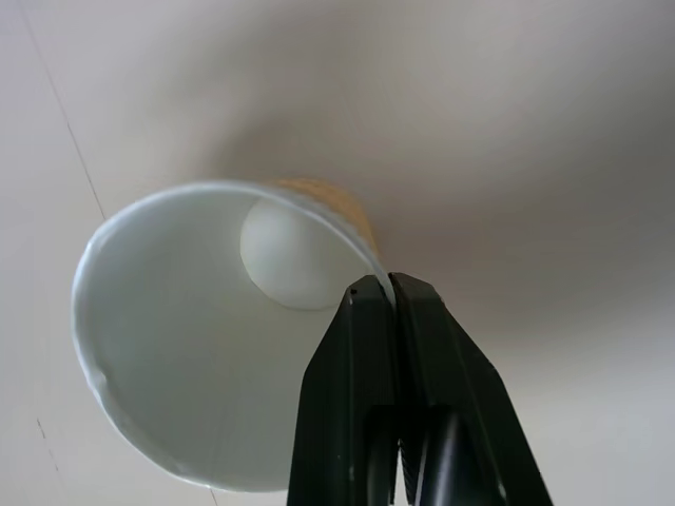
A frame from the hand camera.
Operator: What's the distance to the spot at pixel column 397, row 16 from the camera position?
Robot: Approximately 160 mm
Operator: Report the depth value at the spot at pixel column 287, row 268.
Robot: Approximately 160 mm
Operator: Please determine how far apart the spot at pixel column 460, row 163 and the spot at pixel column 131, row 353 are.
Robot: Approximately 132 mm
Operator: How far back from the lens is the spot at pixel column 420, row 451?
Robot: Approximately 64 mm
Operator: Can you tell if the spot at pixel column 131, row 353 is closer to the camera than the spot at pixel column 416, row 143? True or false?
Robot: True
Operator: What is the Euclidean distance between the spot at pixel column 420, row 451 and the spot at pixel column 287, row 268?
Robot: Approximately 104 mm
Operator: From this vantage point, how far off is the spot at pixel column 239, row 136?
Robot: Approximately 197 mm
Operator: Estimate the distance from the camera to the spot at pixel column 460, row 163.
Robot: Approximately 165 mm
